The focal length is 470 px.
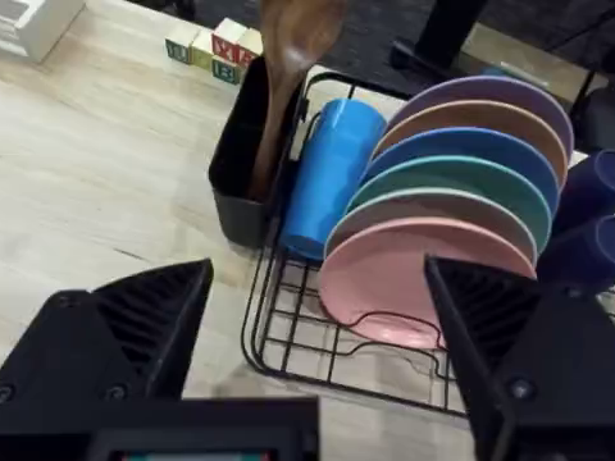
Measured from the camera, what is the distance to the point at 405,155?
381mm

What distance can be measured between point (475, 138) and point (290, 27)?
0.547ft

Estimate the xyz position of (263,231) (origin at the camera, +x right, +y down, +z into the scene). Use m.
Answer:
(-0.039, 0.000, 0.414)

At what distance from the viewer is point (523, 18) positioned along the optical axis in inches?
82.43

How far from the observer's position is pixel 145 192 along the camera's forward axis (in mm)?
488

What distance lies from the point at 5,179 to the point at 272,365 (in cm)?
32.3

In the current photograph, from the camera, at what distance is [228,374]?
0.425 metres

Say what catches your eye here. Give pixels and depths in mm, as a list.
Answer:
- blue cup [326,173]: 430 mm

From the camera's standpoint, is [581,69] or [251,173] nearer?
[251,173]

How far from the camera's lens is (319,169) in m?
0.432

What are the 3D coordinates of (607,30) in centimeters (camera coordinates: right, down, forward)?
(137.2, -91.7, 210.9)

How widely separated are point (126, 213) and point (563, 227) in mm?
449

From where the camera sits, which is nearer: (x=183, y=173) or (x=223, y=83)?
(x=183, y=173)

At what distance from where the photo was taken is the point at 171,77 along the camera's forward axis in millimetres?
556

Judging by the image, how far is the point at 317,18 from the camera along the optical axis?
1.175ft

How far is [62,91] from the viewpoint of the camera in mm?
525

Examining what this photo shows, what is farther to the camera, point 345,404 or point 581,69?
point 581,69
